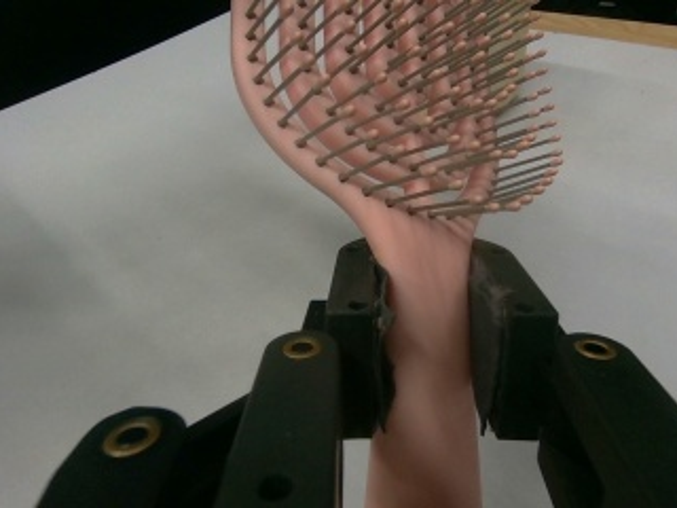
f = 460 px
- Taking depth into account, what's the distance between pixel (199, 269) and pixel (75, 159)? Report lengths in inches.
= 7.7
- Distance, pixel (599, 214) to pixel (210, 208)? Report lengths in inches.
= 8.6
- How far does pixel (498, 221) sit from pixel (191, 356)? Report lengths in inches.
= 6.3
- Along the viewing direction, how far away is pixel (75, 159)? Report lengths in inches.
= 14.6
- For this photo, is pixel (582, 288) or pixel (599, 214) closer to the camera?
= pixel (582, 288)
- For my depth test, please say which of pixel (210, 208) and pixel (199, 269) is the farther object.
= pixel (210, 208)
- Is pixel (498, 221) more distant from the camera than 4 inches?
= yes
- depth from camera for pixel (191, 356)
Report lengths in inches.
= 8.2
